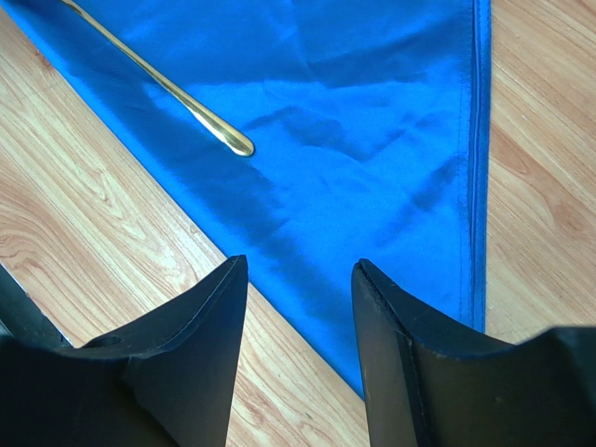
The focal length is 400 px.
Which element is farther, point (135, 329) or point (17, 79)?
point (17, 79)

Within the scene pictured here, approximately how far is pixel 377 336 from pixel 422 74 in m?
0.178

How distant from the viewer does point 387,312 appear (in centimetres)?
9.2

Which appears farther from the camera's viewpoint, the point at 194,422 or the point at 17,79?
the point at 17,79

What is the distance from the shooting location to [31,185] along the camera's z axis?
25.6 centimetres

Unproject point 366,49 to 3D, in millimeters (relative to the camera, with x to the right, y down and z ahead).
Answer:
(40, -101, 230)

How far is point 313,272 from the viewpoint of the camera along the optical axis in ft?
0.758

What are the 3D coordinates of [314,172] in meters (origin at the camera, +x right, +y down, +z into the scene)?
(0.010, -0.030, 0.233)

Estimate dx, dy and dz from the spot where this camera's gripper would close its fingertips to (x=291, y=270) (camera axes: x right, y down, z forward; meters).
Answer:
(-0.004, 0.011, 0.083)

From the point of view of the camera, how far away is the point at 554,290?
0.709 ft

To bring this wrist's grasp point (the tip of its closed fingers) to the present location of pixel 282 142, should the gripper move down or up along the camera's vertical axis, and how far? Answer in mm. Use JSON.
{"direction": "up", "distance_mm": 64}

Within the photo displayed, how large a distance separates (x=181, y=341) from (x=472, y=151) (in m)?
0.199

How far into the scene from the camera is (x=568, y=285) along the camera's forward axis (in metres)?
0.215

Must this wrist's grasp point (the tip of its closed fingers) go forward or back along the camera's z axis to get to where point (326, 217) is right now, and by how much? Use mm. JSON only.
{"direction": "forward", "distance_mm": 82}

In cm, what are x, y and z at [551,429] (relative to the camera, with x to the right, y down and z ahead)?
(2.3, 1.9, 3.6)

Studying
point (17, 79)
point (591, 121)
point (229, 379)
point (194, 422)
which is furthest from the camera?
point (17, 79)

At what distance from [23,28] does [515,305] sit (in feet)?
1.130

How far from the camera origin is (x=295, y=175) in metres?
0.234

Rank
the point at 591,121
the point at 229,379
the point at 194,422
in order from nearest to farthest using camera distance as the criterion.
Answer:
the point at 194,422
the point at 229,379
the point at 591,121

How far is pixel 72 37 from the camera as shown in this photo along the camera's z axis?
25.2 centimetres

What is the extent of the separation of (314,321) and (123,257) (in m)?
0.124

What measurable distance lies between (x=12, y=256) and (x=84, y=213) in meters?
0.057

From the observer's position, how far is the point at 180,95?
0.799 feet

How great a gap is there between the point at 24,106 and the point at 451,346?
0.294 m

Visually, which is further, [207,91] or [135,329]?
[207,91]

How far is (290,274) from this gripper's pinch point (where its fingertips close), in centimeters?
8.4

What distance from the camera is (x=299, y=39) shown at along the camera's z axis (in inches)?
9.27
